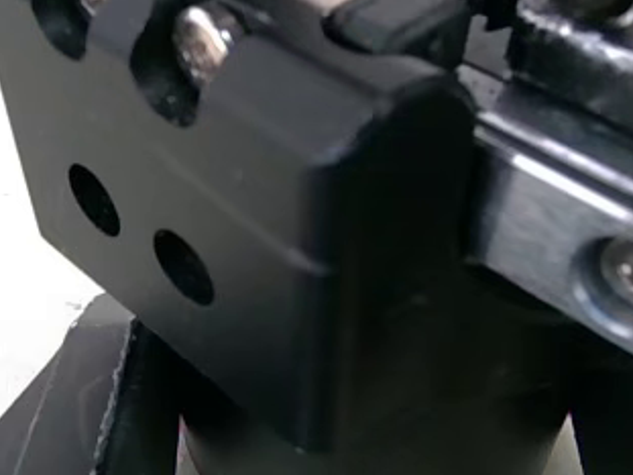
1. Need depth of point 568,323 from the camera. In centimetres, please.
Its depth is about 6.5 centimetres.
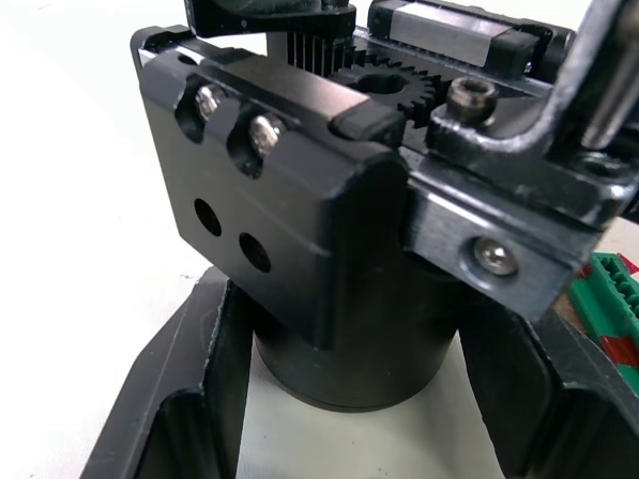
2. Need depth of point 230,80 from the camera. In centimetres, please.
Its depth is about 5.7 centimetres.
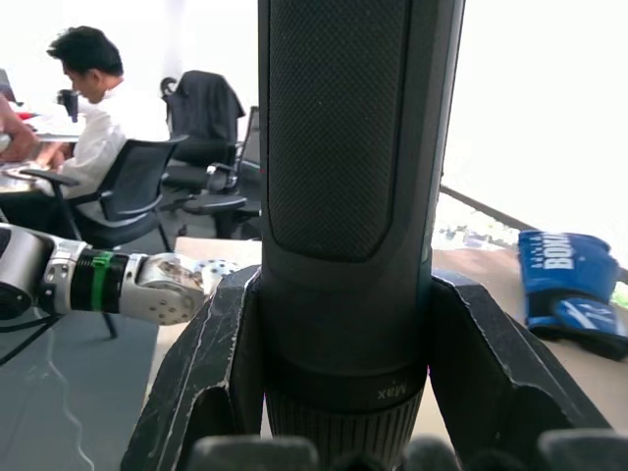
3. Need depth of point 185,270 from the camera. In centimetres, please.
Its depth is about 36.5 centimetres.
